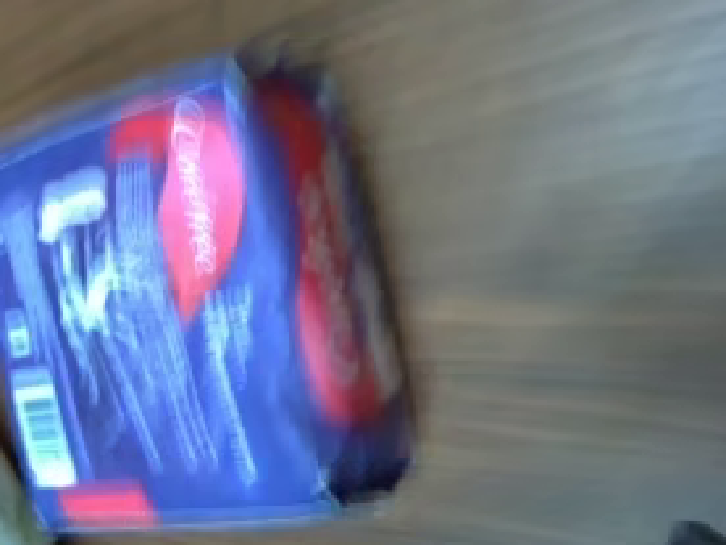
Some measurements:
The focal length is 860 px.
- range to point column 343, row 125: 26.0 cm.
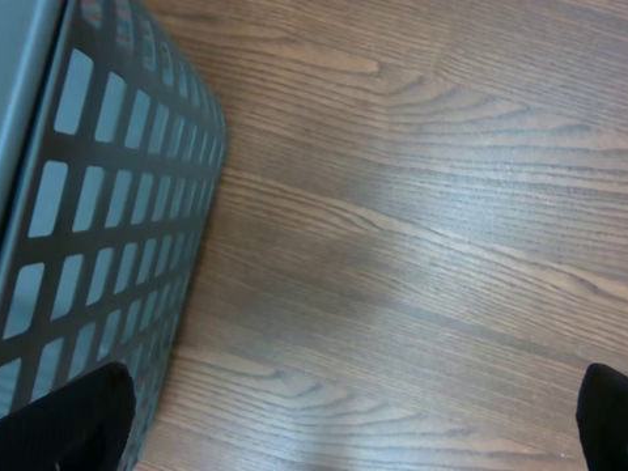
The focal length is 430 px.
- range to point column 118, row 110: 17.4 cm.
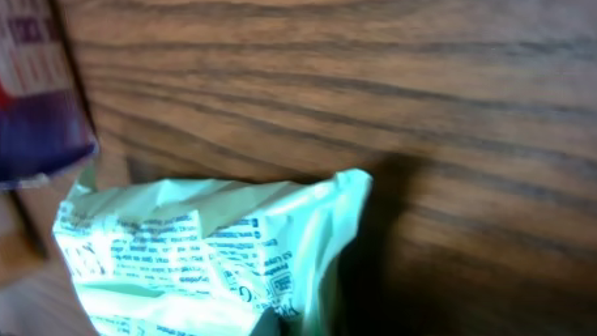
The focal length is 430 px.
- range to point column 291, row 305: 8.5 cm.
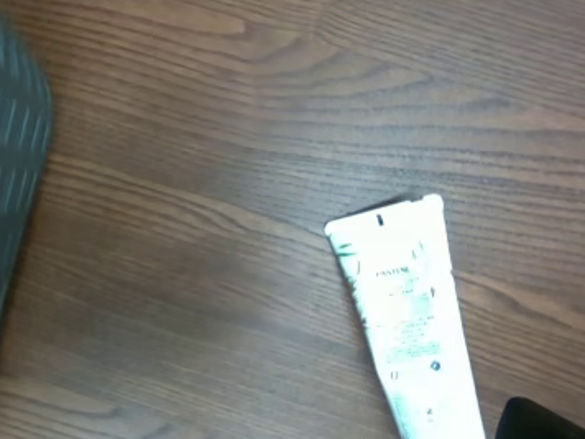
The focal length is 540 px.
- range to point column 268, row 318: 37.5 cm.
